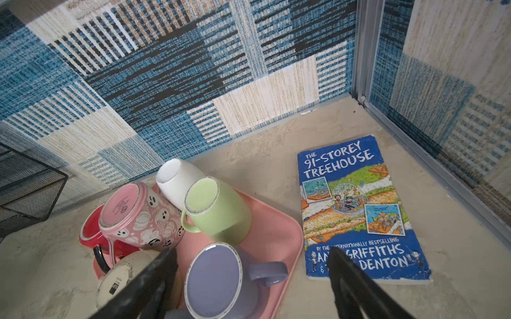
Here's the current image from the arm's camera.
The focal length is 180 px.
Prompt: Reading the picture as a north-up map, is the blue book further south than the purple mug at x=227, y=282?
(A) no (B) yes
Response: (A)

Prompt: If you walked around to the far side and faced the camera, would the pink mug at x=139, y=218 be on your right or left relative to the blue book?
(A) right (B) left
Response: (A)

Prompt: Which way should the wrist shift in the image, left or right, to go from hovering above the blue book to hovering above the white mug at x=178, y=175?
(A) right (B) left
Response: (B)

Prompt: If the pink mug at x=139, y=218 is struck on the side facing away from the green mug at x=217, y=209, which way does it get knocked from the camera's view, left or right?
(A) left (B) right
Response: (B)

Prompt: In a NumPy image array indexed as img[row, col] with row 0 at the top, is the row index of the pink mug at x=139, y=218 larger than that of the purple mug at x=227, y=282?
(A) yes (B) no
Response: (B)

